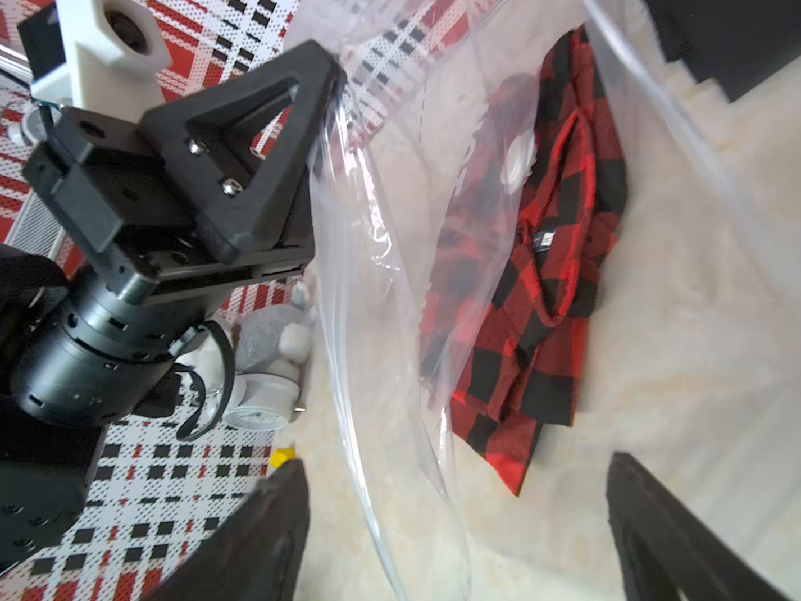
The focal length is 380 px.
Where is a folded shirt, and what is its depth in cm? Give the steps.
Pixel: (546, 267)
Edge pixels: (495, 470), (600, 82)
Size in the image = √((600 − 495)² + (470 − 82)²) = 402 px
Physical size ≈ 29.9 cm
Depth = focal length × physical size ÷ size in the image = 380 × 29.9 ÷ 402 = 28.3 cm
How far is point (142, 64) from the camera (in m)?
0.180
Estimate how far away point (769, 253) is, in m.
0.215
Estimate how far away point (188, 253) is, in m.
0.151
